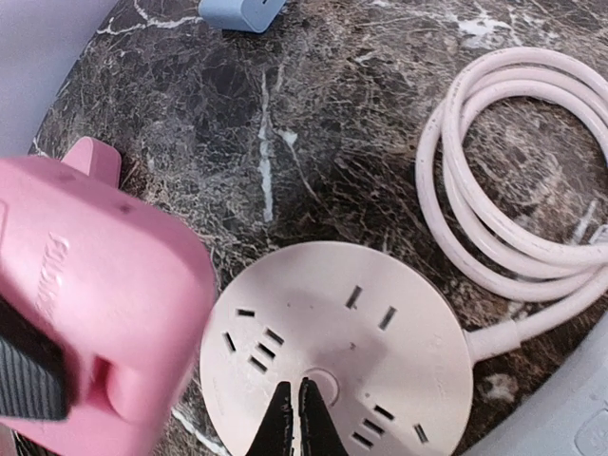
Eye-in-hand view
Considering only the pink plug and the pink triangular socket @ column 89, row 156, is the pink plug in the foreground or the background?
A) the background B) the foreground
B)
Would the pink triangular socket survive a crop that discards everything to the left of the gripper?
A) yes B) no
B)
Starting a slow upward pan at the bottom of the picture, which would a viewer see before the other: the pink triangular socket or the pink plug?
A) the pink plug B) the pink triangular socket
A)
